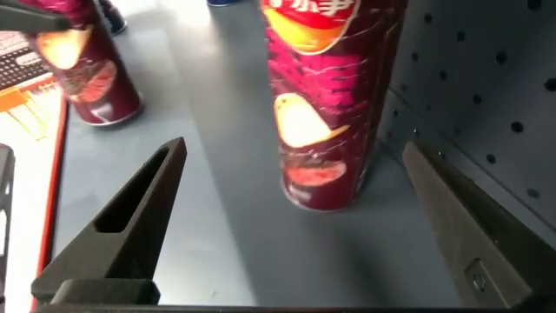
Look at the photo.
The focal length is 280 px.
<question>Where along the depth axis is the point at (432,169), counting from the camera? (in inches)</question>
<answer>approximately 3.9 in</answer>
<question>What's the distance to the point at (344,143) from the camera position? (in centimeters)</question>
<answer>approximately 16.8 cm</answer>
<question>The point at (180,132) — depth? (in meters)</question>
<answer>approximately 0.303 m</answer>
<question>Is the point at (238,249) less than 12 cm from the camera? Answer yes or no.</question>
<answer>no</answer>
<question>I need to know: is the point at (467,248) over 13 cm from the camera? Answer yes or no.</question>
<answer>no</answer>
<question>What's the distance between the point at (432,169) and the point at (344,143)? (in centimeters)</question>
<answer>approximately 7.1 cm</answer>
